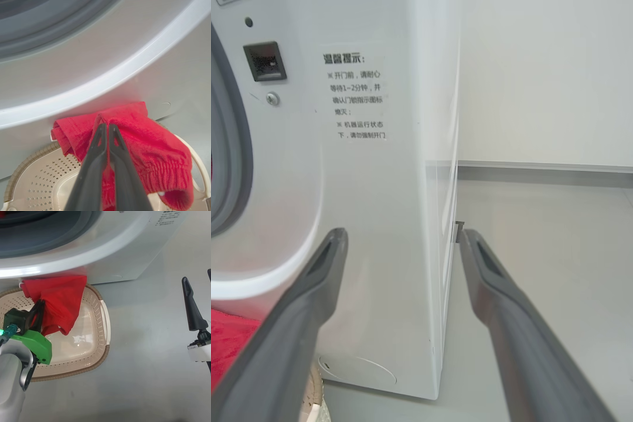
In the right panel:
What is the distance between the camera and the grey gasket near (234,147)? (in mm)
It's about 182 mm away.

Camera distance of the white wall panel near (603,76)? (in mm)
Somewhere near 642 mm.

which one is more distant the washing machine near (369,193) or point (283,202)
Looks like point (283,202).

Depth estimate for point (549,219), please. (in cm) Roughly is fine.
About 71 cm.

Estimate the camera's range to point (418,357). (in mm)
Approximately 308 mm.

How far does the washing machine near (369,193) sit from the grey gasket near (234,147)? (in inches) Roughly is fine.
I'd say 4 in.

